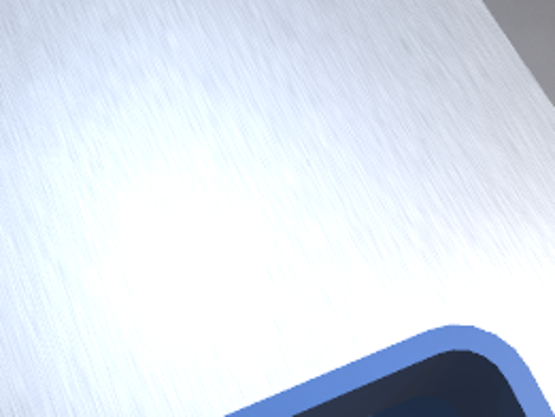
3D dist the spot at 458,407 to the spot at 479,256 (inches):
2.2
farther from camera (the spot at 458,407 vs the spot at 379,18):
spot at 379,18
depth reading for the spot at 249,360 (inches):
10.5
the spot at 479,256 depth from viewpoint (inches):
11.0
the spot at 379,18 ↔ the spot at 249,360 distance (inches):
5.8
